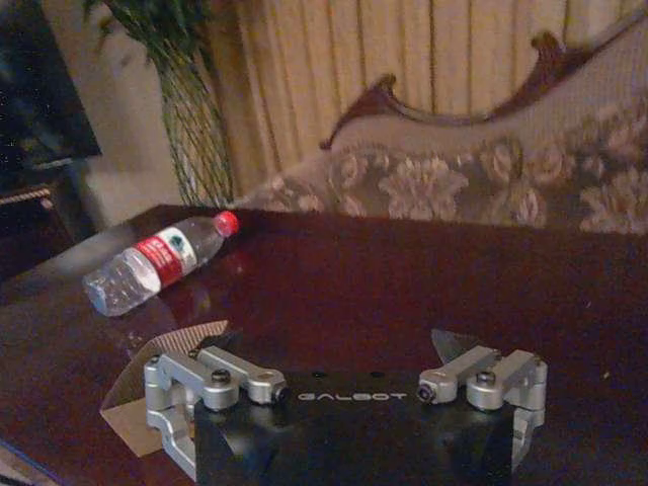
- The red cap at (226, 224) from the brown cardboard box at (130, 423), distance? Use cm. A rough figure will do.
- 32 cm
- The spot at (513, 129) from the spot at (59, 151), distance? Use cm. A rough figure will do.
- 217 cm
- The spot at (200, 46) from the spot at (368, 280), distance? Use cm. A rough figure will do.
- 197 cm
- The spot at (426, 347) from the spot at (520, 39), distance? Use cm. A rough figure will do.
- 196 cm
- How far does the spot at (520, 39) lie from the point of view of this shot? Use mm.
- 1788 mm
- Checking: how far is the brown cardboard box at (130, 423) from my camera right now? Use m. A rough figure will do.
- 0.26 m
